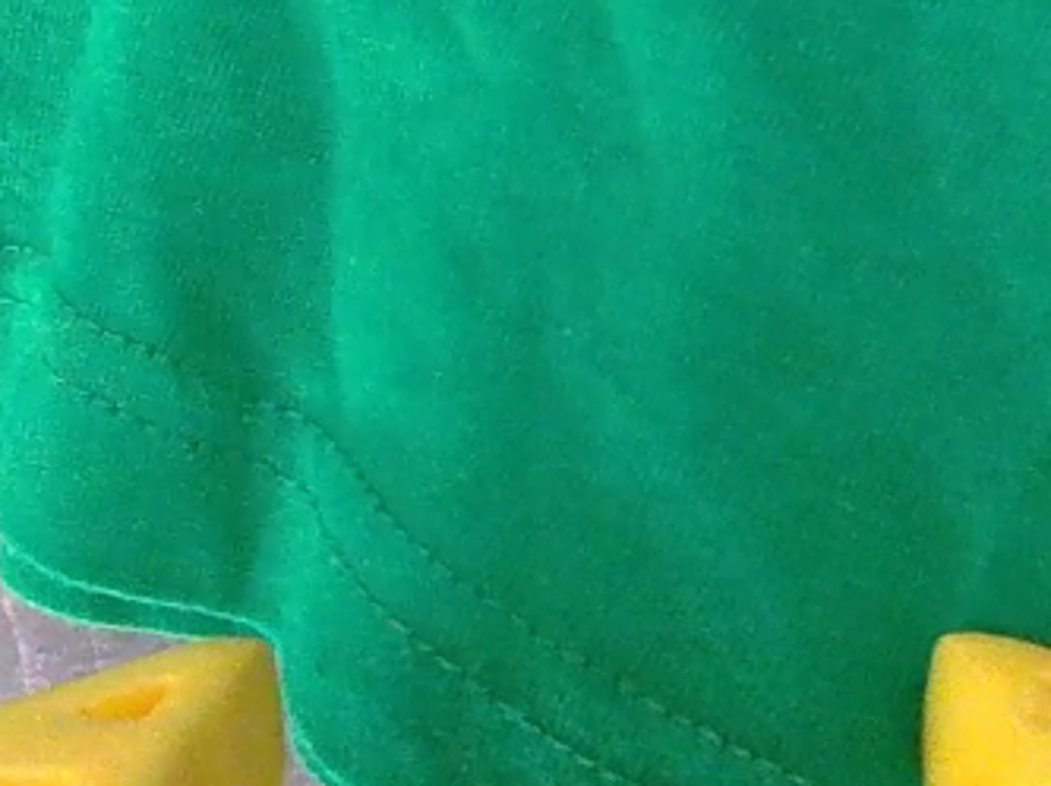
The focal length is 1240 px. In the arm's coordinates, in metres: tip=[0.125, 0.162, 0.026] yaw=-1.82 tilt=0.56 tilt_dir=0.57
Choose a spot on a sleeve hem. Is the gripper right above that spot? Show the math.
Sleeve hem: at (522, 714)
Spot straight below the gripper: (651, 644)
Gap right in the image ≈ -0.010 m
Gap up in the image ≈ -0.008 m
Image right, in the arm's axes = (cos(yaw), sin(yaw)) = (cos(-1.82), sin(-1.82)) = (-0.247, -0.969)
Image up, in the arm's axes = (-sin(yaw), cos(yaw)) = (0.969, -0.247)
Move = gap right * image right + gap up * image up = -0.010 * (-0.247, -0.969) + (-0.008) * (0.969, -0.247) = (-0.005, 0.012) m
Target = tip + move = (0.125, 0.162) + (-0.005, 0.012) = (0.120, 0.174) m
Distance to move = sqrt((-0.005)^2 + 0.012^2) = 0.013 m
Lined up (within 0.02 m)? 0.013 < 0.02, so yes
